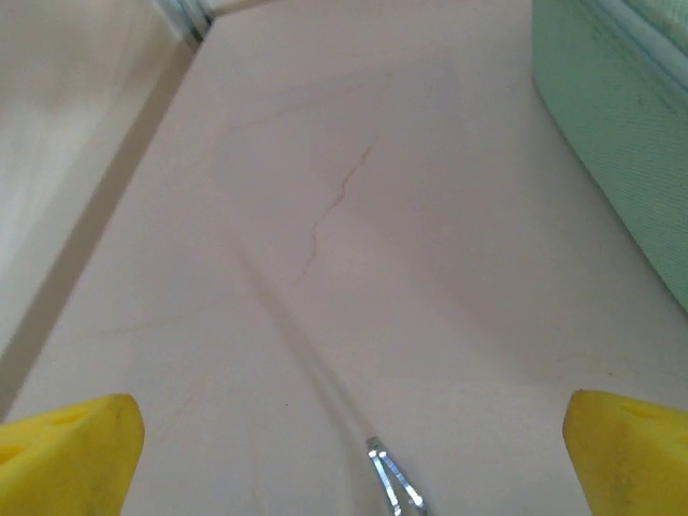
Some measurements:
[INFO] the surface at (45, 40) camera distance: 34 centimetres.
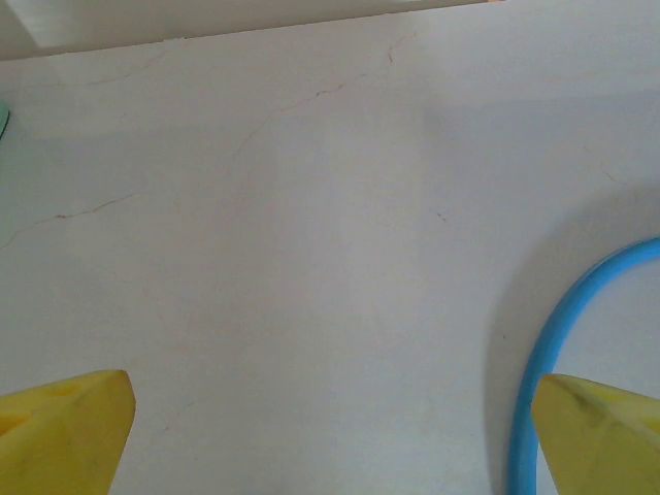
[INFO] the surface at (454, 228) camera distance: 20 centimetres.
